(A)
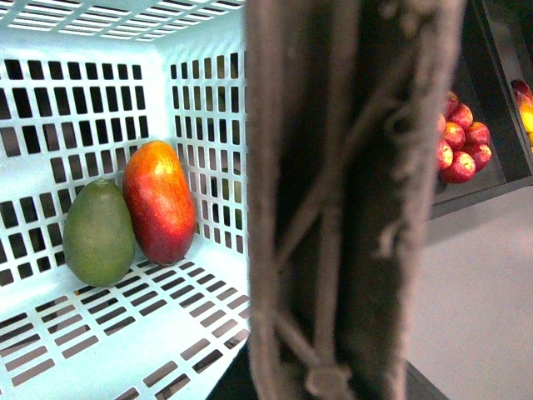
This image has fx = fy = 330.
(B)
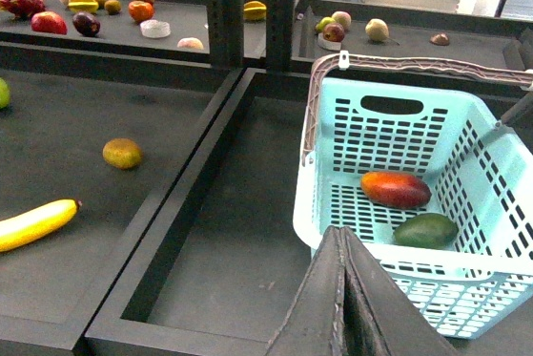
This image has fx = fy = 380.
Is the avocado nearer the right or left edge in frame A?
left
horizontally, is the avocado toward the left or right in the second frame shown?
right
